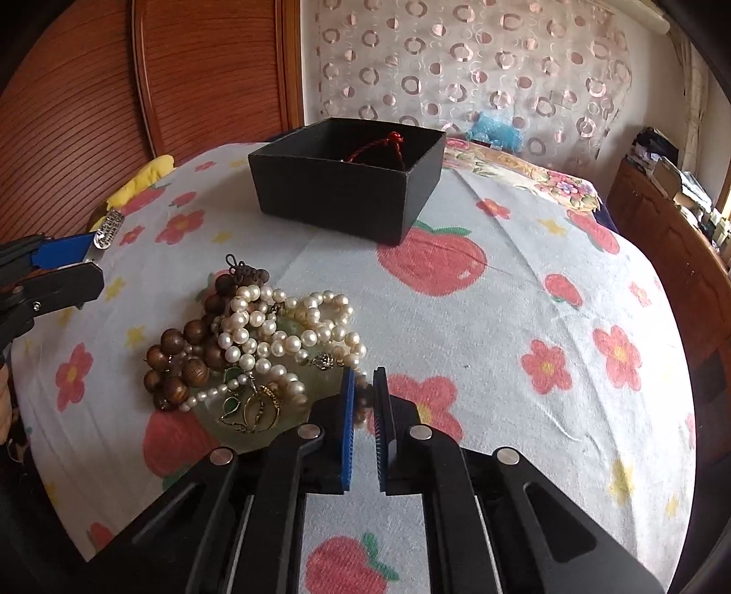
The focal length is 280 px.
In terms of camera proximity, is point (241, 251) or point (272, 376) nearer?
point (272, 376)

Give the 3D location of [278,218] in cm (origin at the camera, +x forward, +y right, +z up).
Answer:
(21.9, -7.2, 7.4)

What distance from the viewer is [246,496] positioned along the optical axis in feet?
0.200

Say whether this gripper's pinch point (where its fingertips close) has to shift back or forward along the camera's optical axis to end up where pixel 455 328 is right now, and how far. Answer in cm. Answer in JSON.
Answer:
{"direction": "forward", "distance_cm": 2.1}

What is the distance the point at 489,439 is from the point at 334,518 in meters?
0.076

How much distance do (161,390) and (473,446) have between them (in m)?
0.153

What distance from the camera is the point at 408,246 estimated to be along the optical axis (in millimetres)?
194

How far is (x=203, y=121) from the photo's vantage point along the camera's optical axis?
723mm

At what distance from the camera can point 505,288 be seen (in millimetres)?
171

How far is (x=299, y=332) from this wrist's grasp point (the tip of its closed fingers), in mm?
41

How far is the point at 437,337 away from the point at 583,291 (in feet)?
0.452

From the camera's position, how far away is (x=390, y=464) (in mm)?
71

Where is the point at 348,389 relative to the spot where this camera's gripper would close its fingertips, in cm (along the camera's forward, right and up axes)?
(-2.5, -0.7, 0.5)

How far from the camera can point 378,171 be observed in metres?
0.154

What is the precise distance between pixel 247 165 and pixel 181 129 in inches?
28.39

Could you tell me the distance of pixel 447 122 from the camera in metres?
1.631

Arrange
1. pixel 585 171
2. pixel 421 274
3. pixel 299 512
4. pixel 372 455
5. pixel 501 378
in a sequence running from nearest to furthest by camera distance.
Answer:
pixel 299 512
pixel 372 455
pixel 501 378
pixel 421 274
pixel 585 171

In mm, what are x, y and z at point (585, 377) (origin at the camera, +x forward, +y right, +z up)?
(127, 132, -42)

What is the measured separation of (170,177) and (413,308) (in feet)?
1.342

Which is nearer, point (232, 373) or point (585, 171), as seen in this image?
point (232, 373)

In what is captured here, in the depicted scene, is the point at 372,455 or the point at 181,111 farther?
the point at 181,111

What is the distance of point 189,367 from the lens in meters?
0.111

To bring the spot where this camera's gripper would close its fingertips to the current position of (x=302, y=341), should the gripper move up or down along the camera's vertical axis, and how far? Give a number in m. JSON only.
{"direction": "up", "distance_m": 0.022}

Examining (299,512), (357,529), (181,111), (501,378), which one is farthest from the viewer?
(181,111)

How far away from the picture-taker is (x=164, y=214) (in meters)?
0.243

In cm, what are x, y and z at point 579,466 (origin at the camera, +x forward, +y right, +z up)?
(9.4, 11.0, -8.1)
